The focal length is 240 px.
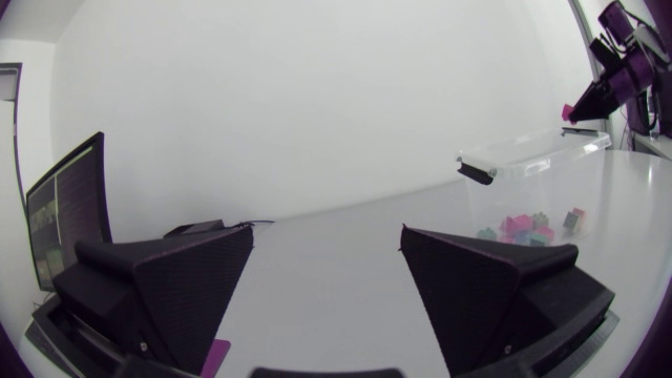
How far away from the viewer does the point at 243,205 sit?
0.86m

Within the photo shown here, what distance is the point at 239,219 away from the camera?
872mm

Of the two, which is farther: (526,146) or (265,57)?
(265,57)

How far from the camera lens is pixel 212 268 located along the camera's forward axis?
6.7cm

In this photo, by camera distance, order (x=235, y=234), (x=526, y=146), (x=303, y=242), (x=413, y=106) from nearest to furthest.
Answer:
(x=235, y=234)
(x=526, y=146)
(x=303, y=242)
(x=413, y=106)

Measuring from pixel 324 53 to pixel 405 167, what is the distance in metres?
0.47

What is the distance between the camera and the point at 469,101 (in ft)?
2.33

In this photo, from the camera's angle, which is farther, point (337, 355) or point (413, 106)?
point (413, 106)

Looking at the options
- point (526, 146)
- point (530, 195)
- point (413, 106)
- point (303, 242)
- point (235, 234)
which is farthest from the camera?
point (413, 106)

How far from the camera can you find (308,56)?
0.74 m

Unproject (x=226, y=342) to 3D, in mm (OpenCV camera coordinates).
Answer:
(-153, 264, 272)

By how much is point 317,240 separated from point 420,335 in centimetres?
40.2

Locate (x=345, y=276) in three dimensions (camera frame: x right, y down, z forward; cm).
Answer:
(3.7, 19.6, 41.1)

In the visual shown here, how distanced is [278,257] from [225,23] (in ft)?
2.81

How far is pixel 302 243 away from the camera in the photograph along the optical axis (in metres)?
0.61

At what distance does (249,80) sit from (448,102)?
2.308 ft

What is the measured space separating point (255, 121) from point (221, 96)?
17.7cm

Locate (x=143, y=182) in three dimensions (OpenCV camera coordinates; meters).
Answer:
(-0.877, 0.053, 0.897)

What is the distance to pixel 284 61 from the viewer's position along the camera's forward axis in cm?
75.0

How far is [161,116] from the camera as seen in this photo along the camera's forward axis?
83.0 centimetres

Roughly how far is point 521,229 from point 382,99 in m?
0.61

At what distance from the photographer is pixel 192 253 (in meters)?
0.06
